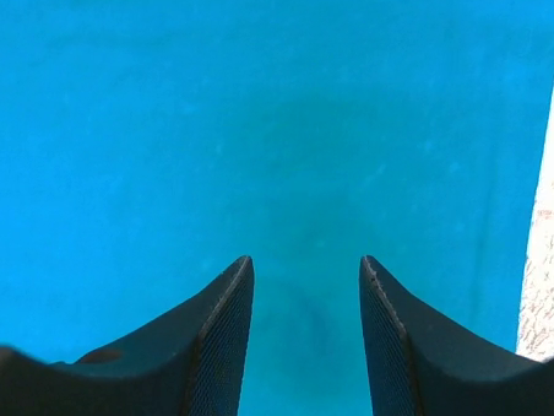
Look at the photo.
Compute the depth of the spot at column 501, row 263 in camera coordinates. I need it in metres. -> Depth: 0.193 m.
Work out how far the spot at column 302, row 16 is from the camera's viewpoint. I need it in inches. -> It's roughly 7.4 in from the lens.
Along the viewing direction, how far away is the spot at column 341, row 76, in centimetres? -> Roughly 18.9 cm.
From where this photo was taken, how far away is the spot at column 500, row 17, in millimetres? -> I'd estimate 175 mm.
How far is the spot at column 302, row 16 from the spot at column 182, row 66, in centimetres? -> About 5.3 cm, straight-line.
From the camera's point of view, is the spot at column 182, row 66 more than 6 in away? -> Yep.
